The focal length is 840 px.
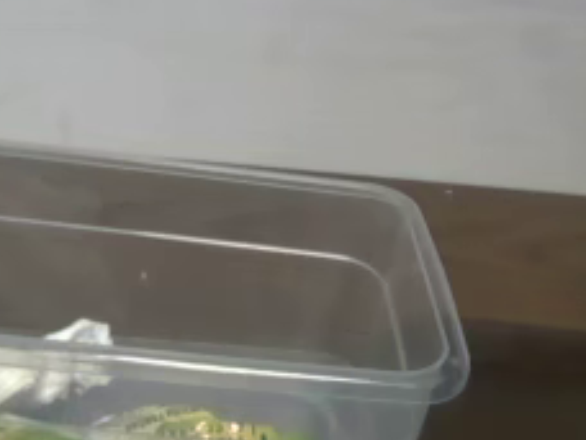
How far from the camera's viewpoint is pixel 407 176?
631mm

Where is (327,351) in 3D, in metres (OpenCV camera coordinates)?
(0.015, 0.060, 0.378)

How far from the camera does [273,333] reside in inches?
14.93

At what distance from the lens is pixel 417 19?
0.58 meters

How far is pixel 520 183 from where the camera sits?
646 millimetres

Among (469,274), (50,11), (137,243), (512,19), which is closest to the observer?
(137,243)

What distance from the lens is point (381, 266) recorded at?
33.8 centimetres

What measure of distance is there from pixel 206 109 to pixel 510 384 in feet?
0.96

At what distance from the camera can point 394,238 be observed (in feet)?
1.07

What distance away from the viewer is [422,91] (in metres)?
0.61

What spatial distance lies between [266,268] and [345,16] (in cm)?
27.2

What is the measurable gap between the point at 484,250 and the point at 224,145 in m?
0.20

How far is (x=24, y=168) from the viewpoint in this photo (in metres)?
0.34

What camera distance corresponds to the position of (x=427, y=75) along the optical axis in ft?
1.97

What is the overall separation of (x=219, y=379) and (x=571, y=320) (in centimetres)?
30.8

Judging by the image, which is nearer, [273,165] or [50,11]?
[50,11]

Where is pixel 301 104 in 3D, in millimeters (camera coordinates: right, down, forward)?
(5, -80, 599)

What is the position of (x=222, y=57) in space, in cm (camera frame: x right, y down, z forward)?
(-4.9, -10.9, 58.0)

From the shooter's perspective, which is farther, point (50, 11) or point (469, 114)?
point (469, 114)

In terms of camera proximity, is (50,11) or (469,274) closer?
(469,274)

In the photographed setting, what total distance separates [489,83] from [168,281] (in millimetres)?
334

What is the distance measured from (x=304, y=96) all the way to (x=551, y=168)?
197 millimetres

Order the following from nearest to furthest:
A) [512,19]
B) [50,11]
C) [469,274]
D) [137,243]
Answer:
[137,243] → [469,274] → [50,11] → [512,19]
